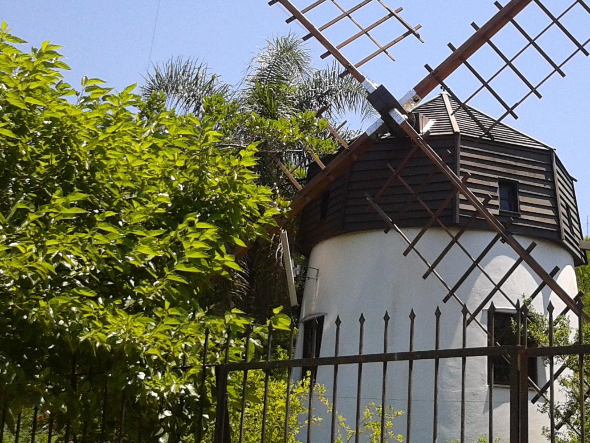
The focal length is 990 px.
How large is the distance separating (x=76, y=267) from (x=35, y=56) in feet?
4.16

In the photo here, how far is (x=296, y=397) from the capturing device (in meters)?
7.84

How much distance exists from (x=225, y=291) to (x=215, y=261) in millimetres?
9330

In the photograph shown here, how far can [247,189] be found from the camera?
5.87 meters

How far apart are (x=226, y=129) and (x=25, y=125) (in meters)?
8.25

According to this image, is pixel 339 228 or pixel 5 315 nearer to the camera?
pixel 5 315

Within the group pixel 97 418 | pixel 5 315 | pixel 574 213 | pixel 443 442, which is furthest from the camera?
pixel 574 213

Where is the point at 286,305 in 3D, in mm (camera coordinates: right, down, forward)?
(-125, 1445, 17424)

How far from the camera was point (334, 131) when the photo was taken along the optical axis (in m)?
16.1

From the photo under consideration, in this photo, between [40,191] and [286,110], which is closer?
[40,191]

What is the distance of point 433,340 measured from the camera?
51.4 ft

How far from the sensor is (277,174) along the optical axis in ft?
56.7

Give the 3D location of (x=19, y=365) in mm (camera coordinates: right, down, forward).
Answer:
(-1278, 664, 4844)

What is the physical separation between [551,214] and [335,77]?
660 cm

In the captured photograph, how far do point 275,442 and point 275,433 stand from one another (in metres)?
0.07

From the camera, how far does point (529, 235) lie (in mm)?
15391

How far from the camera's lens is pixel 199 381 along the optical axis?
5286mm

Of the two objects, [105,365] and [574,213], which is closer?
[105,365]

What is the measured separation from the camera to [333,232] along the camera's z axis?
16246mm

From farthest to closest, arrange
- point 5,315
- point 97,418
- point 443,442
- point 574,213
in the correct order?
point 574,213 → point 443,442 → point 97,418 → point 5,315

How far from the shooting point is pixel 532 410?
14384mm

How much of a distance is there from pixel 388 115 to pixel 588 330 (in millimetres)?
4657

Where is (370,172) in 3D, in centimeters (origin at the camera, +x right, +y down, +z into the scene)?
(121, -78, 1580)
